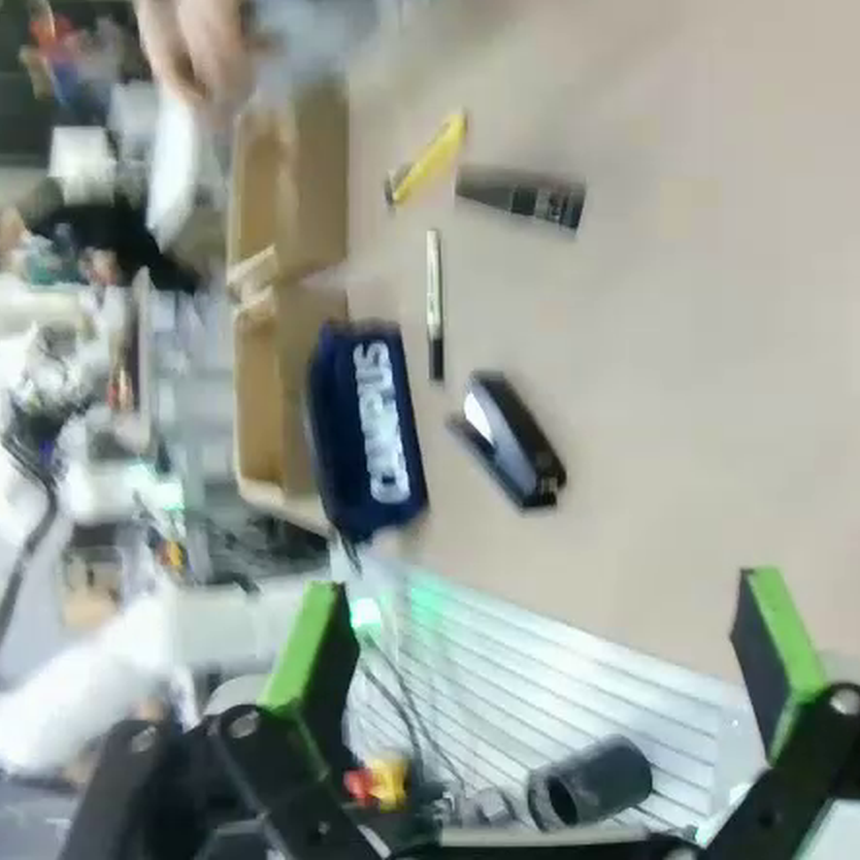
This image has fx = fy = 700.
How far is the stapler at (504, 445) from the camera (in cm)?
52.8
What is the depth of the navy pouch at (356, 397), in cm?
67.3
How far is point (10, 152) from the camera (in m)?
4.230
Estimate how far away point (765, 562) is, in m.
0.371
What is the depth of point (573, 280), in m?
0.484
